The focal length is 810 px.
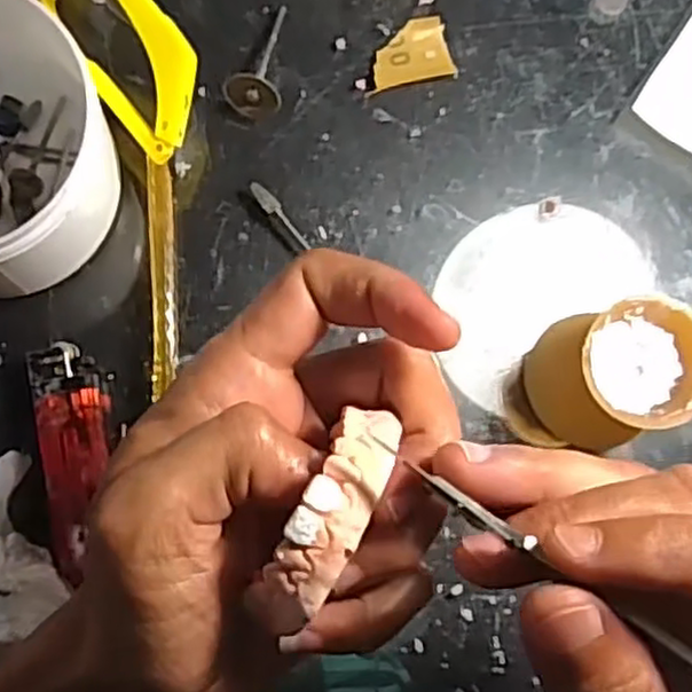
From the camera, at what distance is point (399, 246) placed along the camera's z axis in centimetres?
32.3

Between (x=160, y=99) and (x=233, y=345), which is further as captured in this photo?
(x=160, y=99)

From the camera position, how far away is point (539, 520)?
7.18 inches

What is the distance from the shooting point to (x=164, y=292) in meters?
0.297

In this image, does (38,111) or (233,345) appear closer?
(233,345)

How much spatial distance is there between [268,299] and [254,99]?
0.130 m

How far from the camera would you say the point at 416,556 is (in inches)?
8.02

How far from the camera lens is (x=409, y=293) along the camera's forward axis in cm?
20.0

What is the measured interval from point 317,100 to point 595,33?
4.57 inches

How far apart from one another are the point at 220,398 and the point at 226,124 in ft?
0.516

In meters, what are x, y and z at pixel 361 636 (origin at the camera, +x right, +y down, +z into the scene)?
(0.003, 0.075, 0.206)

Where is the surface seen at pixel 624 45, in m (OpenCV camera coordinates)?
(0.110, -0.120, 0.349)

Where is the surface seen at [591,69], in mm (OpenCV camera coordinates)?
(97, -110, 346)

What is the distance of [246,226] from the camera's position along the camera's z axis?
318 millimetres

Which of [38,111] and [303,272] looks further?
[38,111]

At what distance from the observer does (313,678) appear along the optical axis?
0.287 m

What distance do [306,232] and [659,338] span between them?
13.2cm

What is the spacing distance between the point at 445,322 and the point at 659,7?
228mm

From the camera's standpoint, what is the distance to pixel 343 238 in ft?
1.051

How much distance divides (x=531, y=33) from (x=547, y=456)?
0.214 m

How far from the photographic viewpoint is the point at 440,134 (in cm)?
33.3
